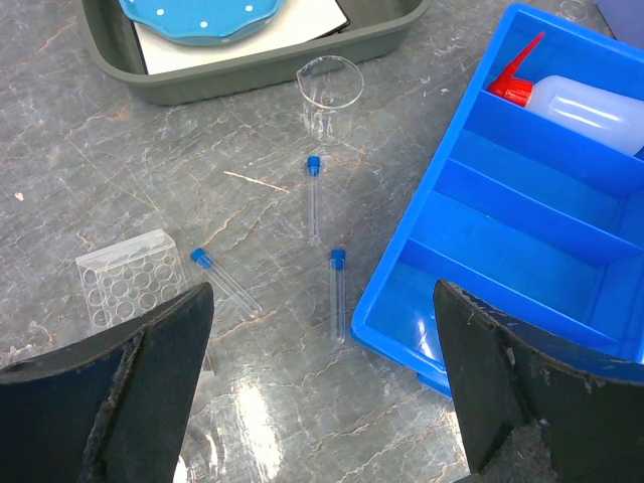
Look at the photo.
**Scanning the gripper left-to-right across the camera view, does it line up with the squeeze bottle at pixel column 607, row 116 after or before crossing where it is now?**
after

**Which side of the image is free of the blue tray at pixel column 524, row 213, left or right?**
left

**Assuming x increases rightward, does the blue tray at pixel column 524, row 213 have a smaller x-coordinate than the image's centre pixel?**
no

